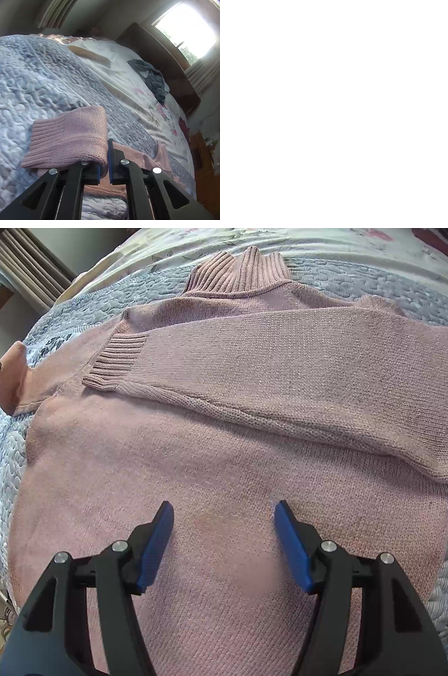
closest to lens, the cream folded cloth at [97, 54] or the crumpled grey-blue garment at [153, 78] ... cream folded cloth
closest to lens, the spot at pixel [135, 129] or the floral sheet at [155, 108] ... spot at pixel [135, 129]
closest to lens, the spot at pixel [191, 104] or the spot at pixel [139, 122] ... spot at pixel [139, 122]
closest to lens, the spot at pixel [53, 45] or the spot at pixel [183, 68] ... spot at pixel [53, 45]
closest to lens, the spot at pixel [163, 122] or the spot at pixel [119, 35] ... spot at pixel [163, 122]
straight-line distance the floral sheet at [155, 108] to the cream folded cloth at [97, 54] (centimeters) ... 56.9
